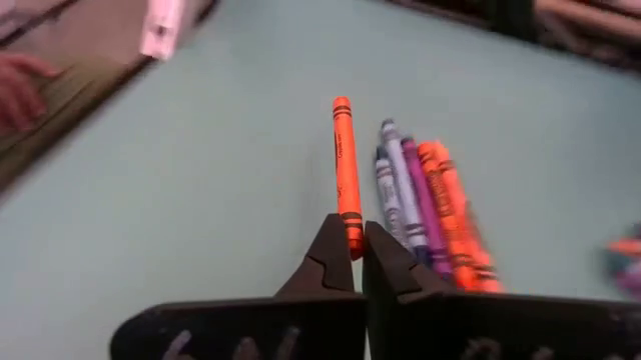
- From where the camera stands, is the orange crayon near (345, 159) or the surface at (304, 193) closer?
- The orange crayon near (345, 159), by the look of it.
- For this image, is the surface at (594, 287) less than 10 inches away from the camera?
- yes
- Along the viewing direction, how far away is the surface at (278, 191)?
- Looks like 162 millimetres.
